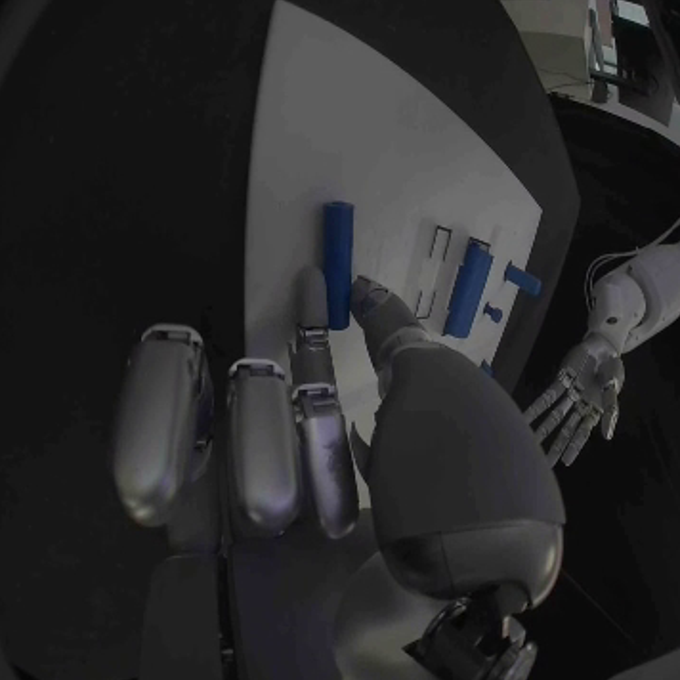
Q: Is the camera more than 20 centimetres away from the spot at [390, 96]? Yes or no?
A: No
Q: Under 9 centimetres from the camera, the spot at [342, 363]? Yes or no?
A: No
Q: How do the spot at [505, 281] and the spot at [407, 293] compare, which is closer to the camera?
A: spot at [407, 293]
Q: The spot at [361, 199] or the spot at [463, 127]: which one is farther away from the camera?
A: spot at [463, 127]
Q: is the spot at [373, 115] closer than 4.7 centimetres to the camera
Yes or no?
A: No
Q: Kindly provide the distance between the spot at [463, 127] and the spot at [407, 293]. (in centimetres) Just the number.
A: 11.2
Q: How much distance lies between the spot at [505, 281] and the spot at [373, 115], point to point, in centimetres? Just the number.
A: 24.8
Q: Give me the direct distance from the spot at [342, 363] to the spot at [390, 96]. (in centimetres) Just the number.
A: 13.2
